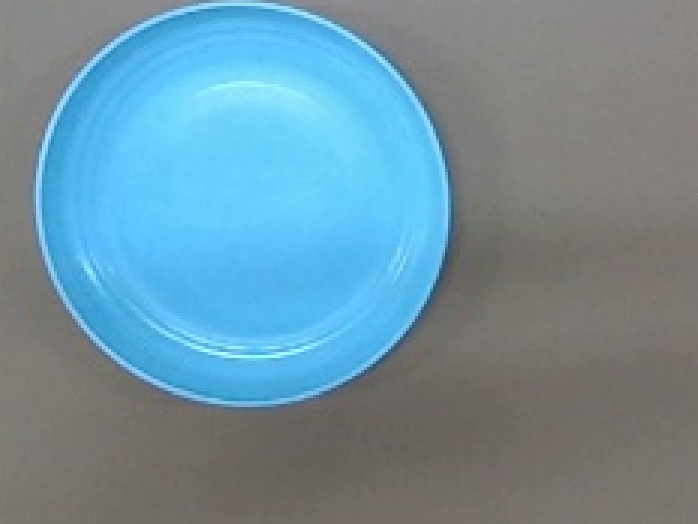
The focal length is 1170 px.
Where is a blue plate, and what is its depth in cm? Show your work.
Location: (245, 203)
Endpoints: (97, 56), (390, 350)
Size in pixels = sqrt((390 - 97)^2 + (350 - 56)^2) = 415 px
Physical size ≈ 19.8 cm
Depth = focal length * physical size / size in pixels = 1170 * 19.8 / 415 = 55.8 cm
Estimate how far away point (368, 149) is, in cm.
57.2
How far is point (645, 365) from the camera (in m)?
0.603
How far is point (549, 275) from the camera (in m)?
0.594
